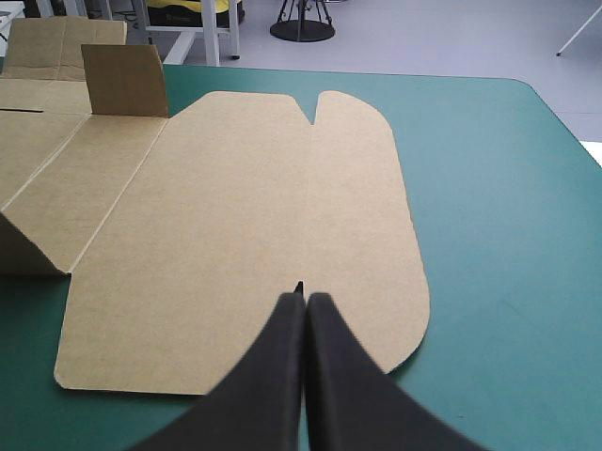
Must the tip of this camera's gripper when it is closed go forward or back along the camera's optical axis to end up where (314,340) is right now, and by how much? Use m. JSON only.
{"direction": "back", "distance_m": 0.028}

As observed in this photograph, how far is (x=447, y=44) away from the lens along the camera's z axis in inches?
120.75

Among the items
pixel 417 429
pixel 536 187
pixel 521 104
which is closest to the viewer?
pixel 417 429

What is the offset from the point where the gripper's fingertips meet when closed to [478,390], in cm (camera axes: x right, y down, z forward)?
(11.2, 8.7, 17.7)

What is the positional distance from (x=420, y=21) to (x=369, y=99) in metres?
3.159

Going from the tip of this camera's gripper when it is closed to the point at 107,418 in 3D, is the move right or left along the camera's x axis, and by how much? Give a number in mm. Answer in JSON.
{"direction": "left", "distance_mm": 113}

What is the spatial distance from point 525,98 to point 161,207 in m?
0.531

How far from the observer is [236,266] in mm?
370

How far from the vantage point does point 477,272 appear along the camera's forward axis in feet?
1.257

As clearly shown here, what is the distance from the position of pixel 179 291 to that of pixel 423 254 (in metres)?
0.203

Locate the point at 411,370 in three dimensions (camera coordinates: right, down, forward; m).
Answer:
(0.073, 0.110, 0.307)

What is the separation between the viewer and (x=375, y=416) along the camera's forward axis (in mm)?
68

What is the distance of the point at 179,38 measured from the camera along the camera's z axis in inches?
106.68

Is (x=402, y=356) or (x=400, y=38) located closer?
(x=402, y=356)

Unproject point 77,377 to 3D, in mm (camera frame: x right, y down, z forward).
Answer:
(-138, 108, 290)

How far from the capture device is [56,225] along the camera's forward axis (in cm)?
39.7

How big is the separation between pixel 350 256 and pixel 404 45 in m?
2.909

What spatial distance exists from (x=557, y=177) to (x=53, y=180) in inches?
20.29

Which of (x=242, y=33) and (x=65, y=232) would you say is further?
(x=242, y=33)

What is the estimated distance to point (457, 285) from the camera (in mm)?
371

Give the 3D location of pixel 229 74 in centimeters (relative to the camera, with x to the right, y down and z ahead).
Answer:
(-10.3, -18.8, 67.8)

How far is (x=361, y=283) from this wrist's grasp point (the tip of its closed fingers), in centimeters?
24.7

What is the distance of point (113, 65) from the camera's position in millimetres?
510

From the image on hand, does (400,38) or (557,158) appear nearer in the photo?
(557,158)

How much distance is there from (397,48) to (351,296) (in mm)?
2896

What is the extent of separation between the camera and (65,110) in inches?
22.04

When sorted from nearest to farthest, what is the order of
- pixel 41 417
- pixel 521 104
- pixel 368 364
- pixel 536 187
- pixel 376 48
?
1. pixel 368 364
2. pixel 41 417
3. pixel 536 187
4. pixel 521 104
5. pixel 376 48
